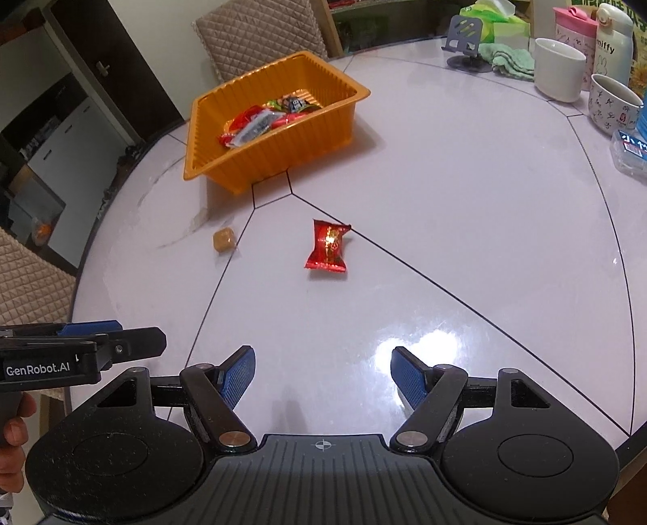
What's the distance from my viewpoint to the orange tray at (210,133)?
38.7 cm
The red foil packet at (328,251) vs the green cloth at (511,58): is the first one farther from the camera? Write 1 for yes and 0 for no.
0
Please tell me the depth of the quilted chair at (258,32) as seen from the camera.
82.2 cm
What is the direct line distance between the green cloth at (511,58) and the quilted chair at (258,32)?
92.4 cm
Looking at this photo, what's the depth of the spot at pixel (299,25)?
82.1 cm
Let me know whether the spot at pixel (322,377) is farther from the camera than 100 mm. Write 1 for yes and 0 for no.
1
